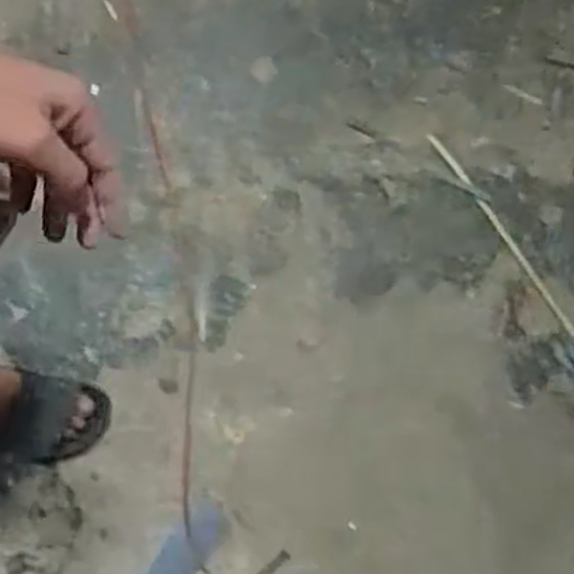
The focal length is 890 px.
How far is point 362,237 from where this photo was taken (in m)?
1.365

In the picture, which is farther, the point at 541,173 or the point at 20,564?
the point at 541,173

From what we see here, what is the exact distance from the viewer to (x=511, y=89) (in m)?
1.425

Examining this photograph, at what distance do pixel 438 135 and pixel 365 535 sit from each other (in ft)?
2.020

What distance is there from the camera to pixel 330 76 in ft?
4.616

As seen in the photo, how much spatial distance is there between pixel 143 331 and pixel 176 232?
155 millimetres

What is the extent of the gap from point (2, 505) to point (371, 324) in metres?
0.581

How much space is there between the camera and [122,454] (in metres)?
1.293

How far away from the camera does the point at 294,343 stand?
1.324m

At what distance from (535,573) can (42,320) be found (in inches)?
31.29

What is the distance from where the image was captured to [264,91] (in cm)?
138.9

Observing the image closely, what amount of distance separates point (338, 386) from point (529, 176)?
445 mm

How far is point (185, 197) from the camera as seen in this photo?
1.334 m

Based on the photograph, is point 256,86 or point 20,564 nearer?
point 20,564

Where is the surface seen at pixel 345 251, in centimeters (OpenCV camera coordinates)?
(8.9, -5.5, 135.7)

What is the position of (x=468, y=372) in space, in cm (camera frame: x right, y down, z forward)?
(27.0, 12.5, 136.1)

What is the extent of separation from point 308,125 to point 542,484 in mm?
643

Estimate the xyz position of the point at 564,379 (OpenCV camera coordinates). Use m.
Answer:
(0.418, 0.137, 1.376)

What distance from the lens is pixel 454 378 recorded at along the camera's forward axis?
135.6cm

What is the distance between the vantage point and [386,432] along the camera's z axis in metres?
1.342
